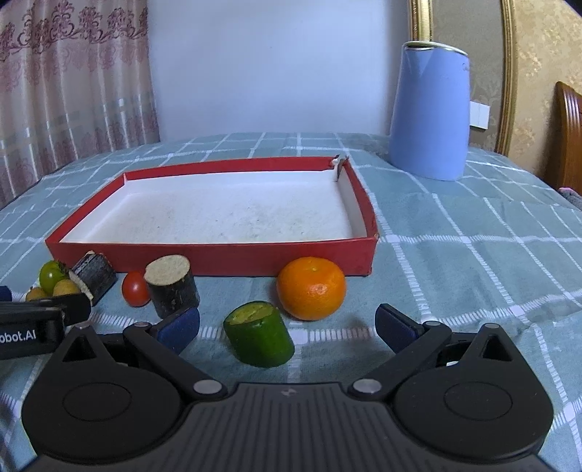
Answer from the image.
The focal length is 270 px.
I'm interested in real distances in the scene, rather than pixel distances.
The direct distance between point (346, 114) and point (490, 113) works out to 567 mm.
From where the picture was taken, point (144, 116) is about 1200 mm away.
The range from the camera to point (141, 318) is 172 mm.
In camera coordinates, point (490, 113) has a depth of 674 mm.
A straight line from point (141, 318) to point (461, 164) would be 490 mm long.
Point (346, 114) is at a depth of 976 mm.
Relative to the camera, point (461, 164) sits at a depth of 382 mm.
